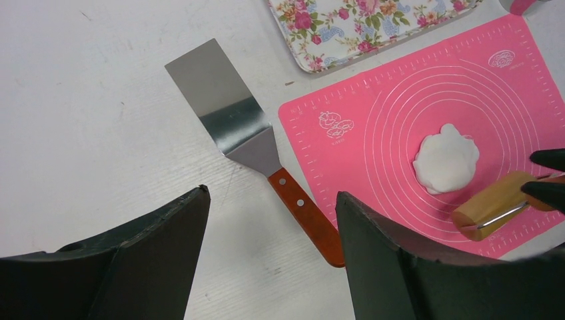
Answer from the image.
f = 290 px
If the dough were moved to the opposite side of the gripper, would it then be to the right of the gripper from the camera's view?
No
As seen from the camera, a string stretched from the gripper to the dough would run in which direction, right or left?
Right
